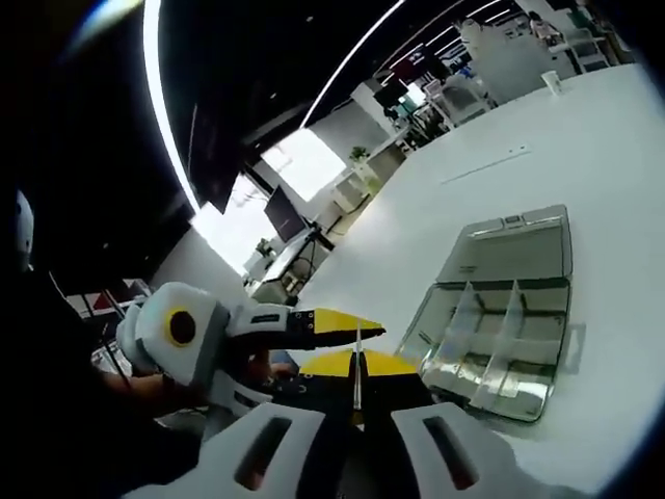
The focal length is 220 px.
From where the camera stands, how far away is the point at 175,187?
2779 millimetres

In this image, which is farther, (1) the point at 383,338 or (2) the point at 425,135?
(2) the point at 425,135

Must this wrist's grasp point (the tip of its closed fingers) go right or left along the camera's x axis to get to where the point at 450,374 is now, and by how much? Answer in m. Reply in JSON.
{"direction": "right", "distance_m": 0.088}

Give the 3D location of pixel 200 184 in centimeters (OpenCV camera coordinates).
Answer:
(-84.2, -37.9, 98.3)

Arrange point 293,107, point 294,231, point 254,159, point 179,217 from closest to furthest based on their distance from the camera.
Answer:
point 294,231 → point 179,217 → point 293,107 → point 254,159

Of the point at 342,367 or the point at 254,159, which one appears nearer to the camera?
the point at 342,367

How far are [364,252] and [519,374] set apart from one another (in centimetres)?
52.1

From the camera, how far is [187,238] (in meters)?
3.609

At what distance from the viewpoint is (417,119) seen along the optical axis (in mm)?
3627

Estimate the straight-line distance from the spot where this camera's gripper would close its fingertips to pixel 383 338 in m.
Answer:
0.200

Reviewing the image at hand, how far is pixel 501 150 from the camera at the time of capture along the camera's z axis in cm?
41.9

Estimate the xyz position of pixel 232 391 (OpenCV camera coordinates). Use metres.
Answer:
(-0.083, 0.098, 0.115)

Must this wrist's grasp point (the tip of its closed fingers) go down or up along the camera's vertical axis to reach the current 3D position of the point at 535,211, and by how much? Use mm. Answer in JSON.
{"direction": "up", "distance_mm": 106}

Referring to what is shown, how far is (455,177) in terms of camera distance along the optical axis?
521 mm

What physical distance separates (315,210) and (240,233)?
5.909ft

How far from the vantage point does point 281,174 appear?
4.770 m

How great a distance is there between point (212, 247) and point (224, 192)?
366.2 cm

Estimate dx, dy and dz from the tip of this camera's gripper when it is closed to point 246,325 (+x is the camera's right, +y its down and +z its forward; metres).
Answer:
(-0.094, 0.004, 0.027)

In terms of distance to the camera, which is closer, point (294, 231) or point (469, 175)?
point (469, 175)

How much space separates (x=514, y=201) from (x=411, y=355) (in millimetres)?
293

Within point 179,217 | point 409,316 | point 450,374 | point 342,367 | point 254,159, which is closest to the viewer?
point 342,367

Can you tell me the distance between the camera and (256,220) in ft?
13.965

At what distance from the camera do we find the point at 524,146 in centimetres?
34.5

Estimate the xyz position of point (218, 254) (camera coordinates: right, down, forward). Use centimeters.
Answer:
(-265.3, 4.9, 388.5)

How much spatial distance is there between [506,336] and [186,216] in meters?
5.025

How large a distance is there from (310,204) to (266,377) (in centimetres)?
502.5

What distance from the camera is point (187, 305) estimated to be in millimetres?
116
